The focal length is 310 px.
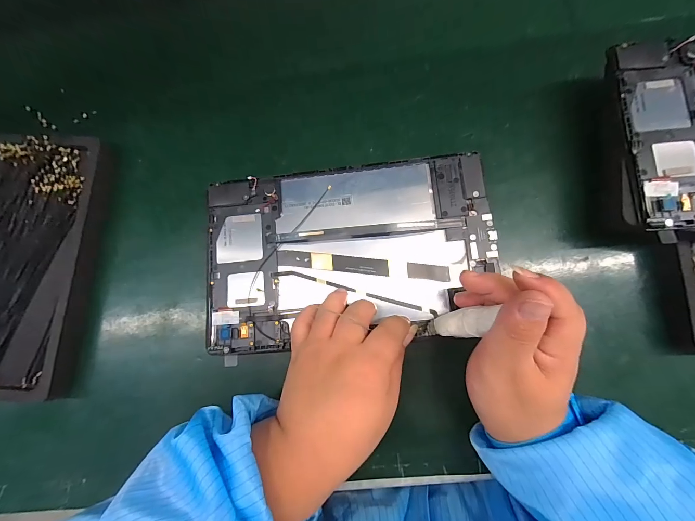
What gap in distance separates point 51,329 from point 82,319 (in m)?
0.02

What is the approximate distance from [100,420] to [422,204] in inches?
13.61

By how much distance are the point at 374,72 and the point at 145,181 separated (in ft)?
0.85

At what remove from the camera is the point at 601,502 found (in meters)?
0.16

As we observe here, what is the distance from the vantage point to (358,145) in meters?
0.30

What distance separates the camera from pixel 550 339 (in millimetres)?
169

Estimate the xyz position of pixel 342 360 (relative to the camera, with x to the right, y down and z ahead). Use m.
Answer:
(-0.003, 0.064, 0.196)

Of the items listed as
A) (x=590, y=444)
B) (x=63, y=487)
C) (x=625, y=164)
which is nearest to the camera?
(x=590, y=444)

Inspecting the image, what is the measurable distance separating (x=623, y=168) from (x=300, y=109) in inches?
11.36

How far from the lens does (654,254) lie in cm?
25.7

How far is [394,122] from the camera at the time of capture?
0.30 metres

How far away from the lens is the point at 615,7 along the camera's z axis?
0.37 m

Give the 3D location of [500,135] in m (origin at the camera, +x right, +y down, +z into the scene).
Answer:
(0.143, -0.118, 0.290)

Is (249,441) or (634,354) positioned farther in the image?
(634,354)

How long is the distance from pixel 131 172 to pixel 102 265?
95 millimetres

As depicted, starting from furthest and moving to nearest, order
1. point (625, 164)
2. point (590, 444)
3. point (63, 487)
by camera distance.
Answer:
point (63, 487) > point (625, 164) > point (590, 444)

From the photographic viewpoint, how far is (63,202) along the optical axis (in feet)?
0.97

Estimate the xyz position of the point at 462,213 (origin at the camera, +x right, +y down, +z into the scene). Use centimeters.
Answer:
(9.5, -3.9, 25.6)

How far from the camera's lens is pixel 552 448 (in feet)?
0.57

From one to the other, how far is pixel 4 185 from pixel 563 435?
0.50m

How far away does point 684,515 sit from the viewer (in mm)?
154

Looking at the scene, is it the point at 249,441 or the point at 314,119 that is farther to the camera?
the point at 314,119

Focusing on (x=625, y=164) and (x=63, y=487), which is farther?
(x=63, y=487)
